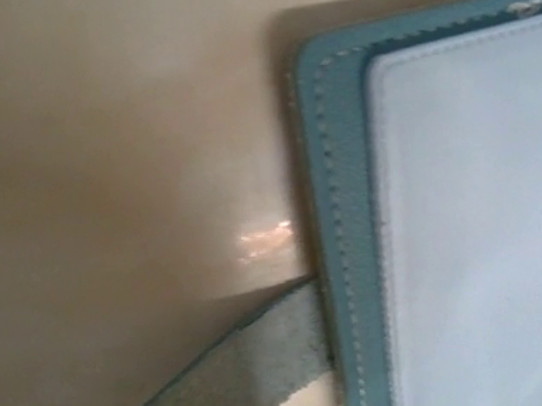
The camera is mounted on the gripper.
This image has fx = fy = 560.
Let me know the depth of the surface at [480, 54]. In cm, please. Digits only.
8.9

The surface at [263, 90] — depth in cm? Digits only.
8.5

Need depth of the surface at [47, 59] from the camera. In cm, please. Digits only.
7.3

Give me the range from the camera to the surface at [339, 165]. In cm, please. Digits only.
8.7

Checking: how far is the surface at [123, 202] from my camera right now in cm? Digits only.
8.2

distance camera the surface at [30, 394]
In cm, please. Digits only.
8.6

